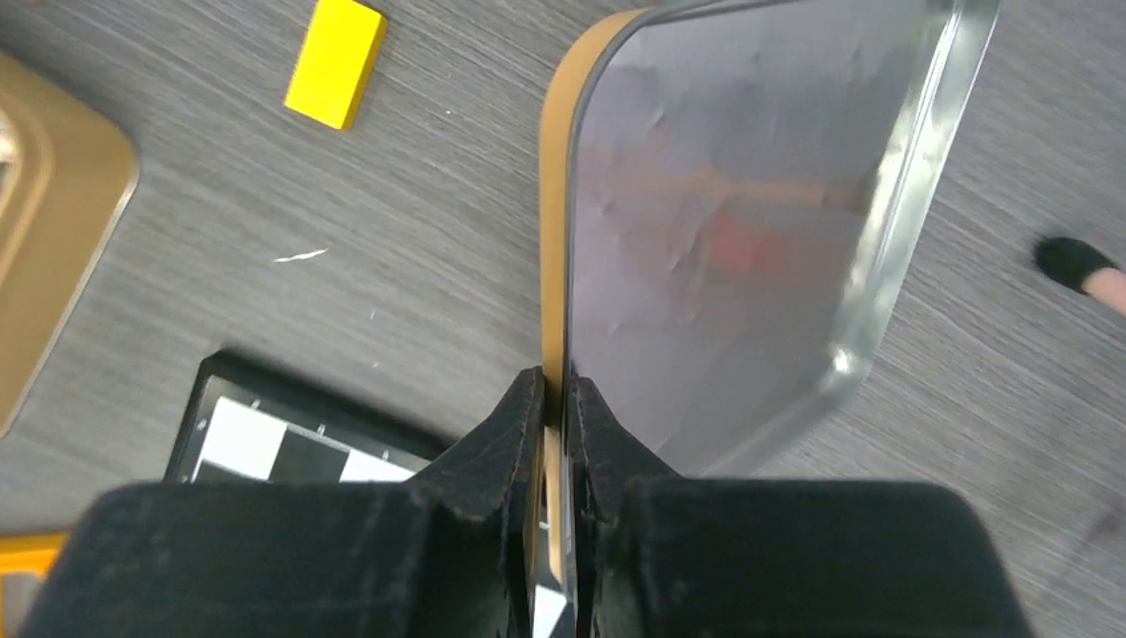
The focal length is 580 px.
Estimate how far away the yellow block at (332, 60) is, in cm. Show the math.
Actual span ~ 2.8 cm
Edge pixels: (302, 50), (370, 73)
Span in pixels = sqrt((370 - 302)**2 + (73 - 50)**2) = 72 px
Distance = focal length * actual span / span in pixels = 580 * 2.8 / 72 = 22.6 cm
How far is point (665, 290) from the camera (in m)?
0.189
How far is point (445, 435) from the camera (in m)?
0.287
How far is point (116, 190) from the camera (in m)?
0.250
